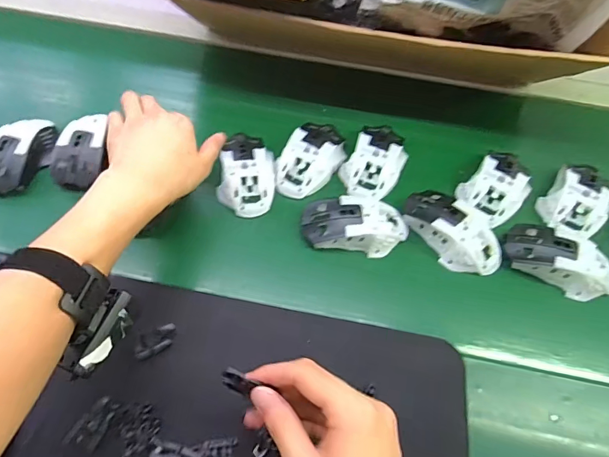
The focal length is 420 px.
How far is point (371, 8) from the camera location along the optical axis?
0.510 m

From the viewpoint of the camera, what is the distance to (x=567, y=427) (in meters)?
0.393

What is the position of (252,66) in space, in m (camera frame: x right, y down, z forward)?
(-0.089, -0.274, 0.695)

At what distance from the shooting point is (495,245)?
1.560 feet

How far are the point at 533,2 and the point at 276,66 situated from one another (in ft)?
1.195

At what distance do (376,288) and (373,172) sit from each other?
13.9cm

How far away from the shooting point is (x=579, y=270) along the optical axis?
454 mm

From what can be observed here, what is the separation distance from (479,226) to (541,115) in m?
0.573

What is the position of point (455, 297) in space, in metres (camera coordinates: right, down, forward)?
(0.162, 0.074, 0.466)

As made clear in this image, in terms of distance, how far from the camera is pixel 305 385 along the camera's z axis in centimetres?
27.4

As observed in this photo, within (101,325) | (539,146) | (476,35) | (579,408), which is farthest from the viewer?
(539,146)

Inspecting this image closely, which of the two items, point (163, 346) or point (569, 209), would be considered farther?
point (569, 209)

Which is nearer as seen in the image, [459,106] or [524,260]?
[524,260]

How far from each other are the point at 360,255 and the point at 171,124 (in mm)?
243

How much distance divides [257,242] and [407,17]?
0.332 m

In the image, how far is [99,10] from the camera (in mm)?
672

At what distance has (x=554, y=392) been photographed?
1.316 ft

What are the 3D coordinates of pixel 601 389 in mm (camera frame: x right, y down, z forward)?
(273, 149, 413)

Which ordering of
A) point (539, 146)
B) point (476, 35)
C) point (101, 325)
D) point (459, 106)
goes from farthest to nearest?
point (539, 146) → point (459, 106) → point (476, 35) → point (101, 325)

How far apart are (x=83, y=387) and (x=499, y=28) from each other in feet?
2.041

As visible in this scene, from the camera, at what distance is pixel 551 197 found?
51.8cm

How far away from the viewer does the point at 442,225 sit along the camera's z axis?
1.524 feet

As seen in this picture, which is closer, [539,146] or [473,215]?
[473,215]
